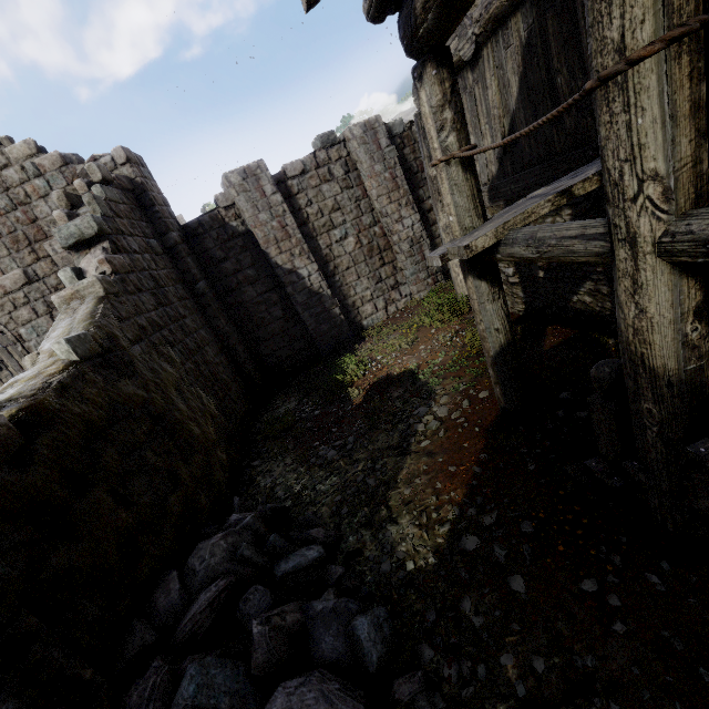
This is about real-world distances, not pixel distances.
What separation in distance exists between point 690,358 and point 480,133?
6.07 meters

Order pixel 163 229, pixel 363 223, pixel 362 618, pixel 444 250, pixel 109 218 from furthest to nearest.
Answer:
pixel 363 223 > pixel 163 229 > pixel 109 218 > pixel 444 250 > pixel 362 618

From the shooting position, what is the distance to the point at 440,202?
8.91 metres

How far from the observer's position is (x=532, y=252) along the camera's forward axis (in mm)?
3039

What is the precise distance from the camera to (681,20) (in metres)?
1.60

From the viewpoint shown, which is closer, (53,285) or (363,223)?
(53,285)

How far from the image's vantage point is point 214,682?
297 centimetres

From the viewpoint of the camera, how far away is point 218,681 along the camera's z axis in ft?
9.80

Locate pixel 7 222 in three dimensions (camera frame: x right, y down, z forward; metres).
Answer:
(-8.88, -3.38, 9.06)

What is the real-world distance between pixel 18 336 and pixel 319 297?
8.51 metres

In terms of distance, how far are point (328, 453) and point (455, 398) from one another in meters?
2.50

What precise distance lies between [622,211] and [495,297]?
2.33 meters

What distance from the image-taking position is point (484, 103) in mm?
6219

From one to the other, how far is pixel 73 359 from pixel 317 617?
4.37 m

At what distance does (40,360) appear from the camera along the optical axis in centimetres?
470

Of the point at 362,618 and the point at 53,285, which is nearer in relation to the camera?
the point at 362,618

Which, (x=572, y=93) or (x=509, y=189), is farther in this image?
(x=509, y=189)

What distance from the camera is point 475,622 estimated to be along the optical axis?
3.01 m

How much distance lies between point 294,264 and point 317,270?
80 cm

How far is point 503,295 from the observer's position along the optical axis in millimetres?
4414

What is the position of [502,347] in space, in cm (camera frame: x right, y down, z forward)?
(191, -9, 459)

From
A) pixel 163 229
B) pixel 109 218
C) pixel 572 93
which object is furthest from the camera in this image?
pixel 163 229

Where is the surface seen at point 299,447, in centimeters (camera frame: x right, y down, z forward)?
(-112, 189, 723)
